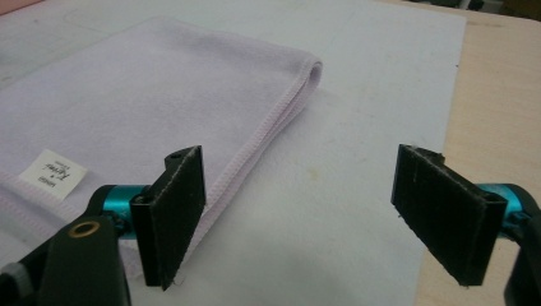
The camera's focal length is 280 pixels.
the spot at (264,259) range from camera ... 146 millimeters
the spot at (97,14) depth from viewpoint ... 371 millimeters
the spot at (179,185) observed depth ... 81 millimeters
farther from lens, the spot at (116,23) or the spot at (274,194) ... the spot at (116,23)
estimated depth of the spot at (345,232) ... 155 millimeters
